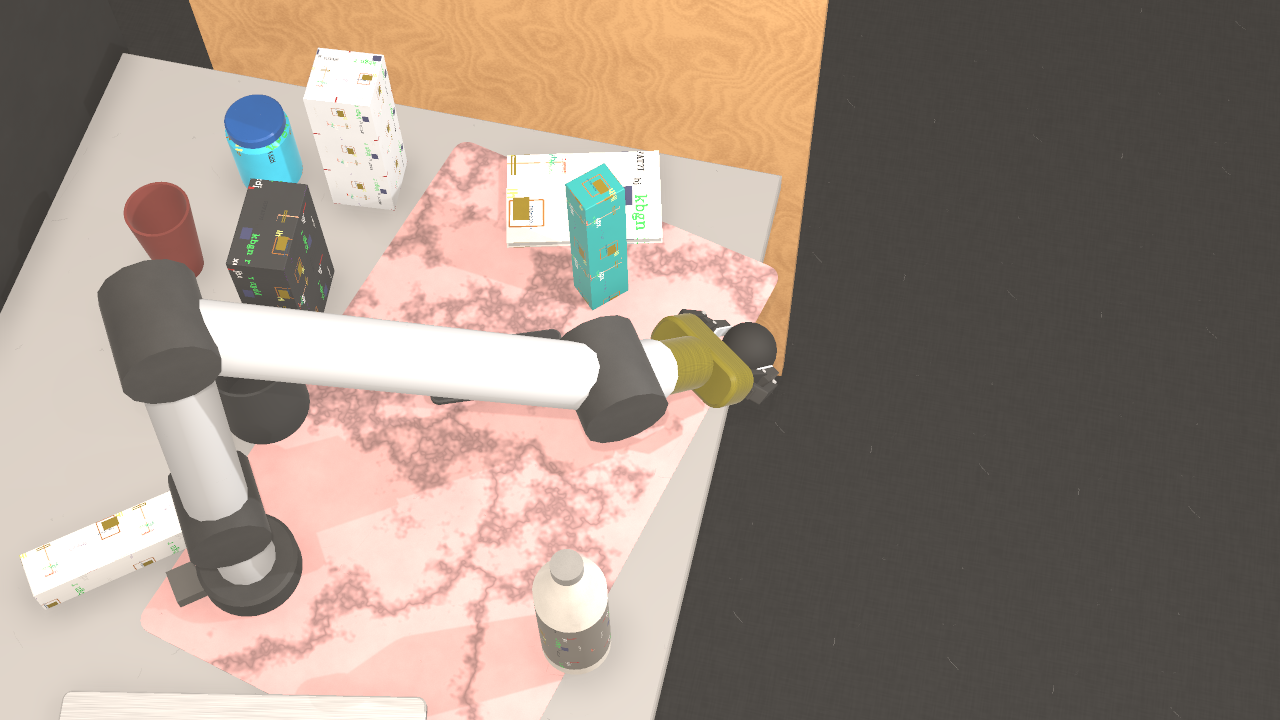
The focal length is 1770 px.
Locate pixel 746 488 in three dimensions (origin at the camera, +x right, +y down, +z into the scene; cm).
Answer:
(16.3, 19.6, 270.9)

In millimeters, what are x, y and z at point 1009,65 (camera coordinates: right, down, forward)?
(644, -513, 3088)

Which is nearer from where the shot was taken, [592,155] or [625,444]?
[625,444]

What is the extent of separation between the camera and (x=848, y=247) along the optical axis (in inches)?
114.72

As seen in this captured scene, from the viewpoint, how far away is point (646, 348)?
61.63 inches

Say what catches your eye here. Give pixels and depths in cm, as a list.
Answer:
- bottle (572,612): 158.9 cm
- cup (164,224): 191.8 cm

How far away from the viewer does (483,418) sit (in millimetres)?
1852

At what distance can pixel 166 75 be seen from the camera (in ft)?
6.803

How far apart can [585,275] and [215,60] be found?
31.89 inches

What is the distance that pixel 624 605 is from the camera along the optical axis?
175.2 centimetres

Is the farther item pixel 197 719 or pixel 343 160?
pixel 343 160

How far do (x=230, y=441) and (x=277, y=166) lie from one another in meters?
0.507

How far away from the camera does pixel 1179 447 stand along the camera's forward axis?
273.2 cm

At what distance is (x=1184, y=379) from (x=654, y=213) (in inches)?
47.09

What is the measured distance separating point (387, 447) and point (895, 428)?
1.129 m

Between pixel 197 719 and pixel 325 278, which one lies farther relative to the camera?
pixel 325 278

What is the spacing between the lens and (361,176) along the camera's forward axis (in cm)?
192.7

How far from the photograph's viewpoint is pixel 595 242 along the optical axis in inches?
70.91
